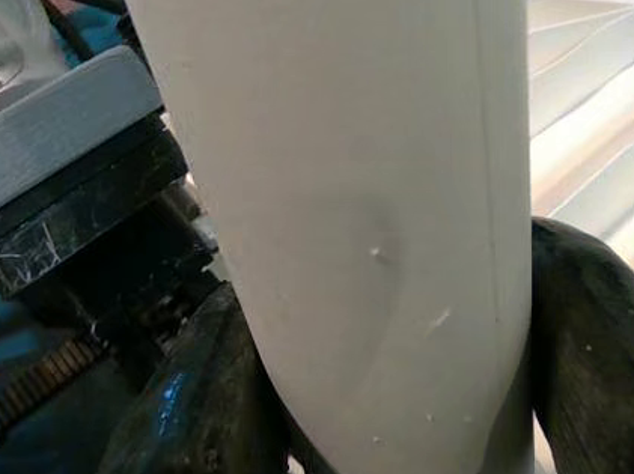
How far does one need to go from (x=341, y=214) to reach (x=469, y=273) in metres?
0.015

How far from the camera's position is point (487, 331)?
6.6 cm

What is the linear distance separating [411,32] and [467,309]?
0.094 feet

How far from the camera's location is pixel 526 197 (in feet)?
0.211

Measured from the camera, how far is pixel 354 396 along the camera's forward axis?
0.066 metres

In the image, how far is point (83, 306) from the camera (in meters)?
0.140

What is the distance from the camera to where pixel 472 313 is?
64 mm

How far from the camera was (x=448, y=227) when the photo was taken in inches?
2.32

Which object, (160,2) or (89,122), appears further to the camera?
(89,122)

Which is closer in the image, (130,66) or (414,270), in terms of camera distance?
(414,270)

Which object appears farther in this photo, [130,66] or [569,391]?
[130,66]

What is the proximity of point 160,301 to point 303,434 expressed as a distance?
81 millimetres

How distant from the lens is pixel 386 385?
0.065m

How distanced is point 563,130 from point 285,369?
287 mm

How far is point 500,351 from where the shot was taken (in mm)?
68

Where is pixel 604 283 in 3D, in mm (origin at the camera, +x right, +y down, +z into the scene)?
(31, 5, 64)

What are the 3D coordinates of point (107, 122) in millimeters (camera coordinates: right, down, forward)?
(-39, -21, 113)

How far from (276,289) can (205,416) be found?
0.014 metres

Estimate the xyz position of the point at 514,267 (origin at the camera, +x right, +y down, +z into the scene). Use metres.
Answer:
(0.021, 0.003, 0.065)

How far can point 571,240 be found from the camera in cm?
7.1

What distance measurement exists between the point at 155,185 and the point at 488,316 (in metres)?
0.079
